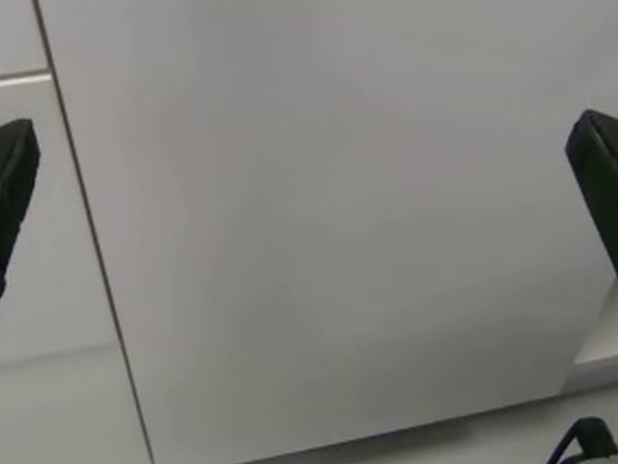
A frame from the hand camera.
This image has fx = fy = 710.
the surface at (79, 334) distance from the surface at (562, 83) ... 31.8 centimeters
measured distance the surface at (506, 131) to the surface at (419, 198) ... 6.2 centimeters
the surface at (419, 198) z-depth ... 42.5 centimeters
